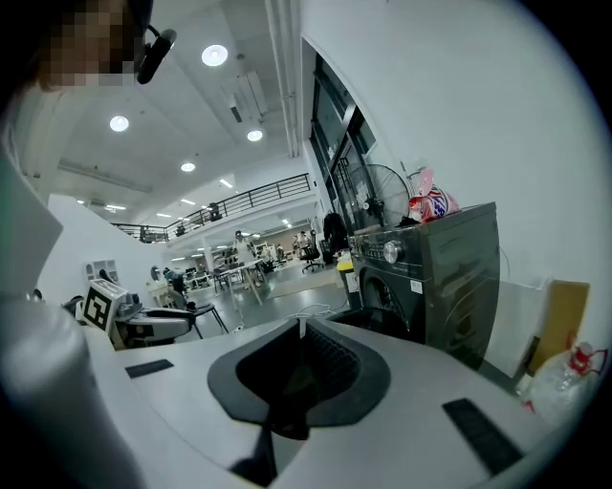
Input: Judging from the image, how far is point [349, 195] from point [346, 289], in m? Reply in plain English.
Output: Between point [349, 195] and point [346, 289], the distance is 2.32 m.
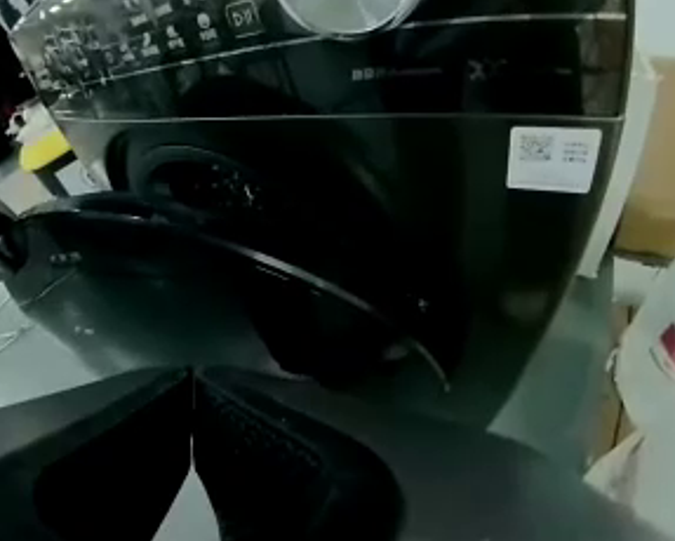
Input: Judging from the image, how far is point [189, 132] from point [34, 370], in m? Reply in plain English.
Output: Between point [189, 132] and point [34, 370], the distance is 1.17 m.
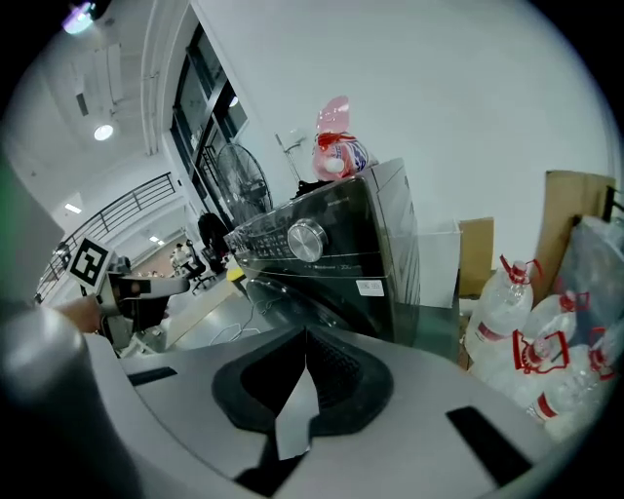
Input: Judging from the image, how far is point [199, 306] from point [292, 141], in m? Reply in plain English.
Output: Between point [199, 306] and point [292, 141], the distance is 2.78 m.
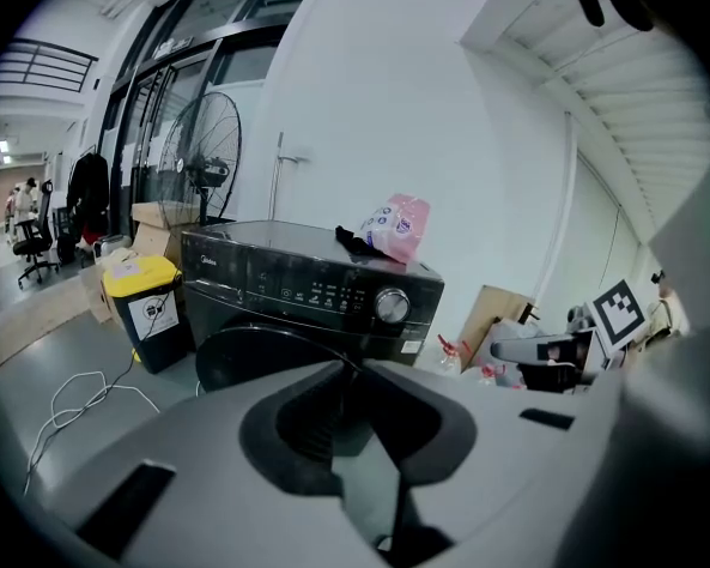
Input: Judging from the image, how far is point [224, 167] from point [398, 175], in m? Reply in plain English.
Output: Between point [224, 167] and point [398, 175], the distance is 0.99 m.
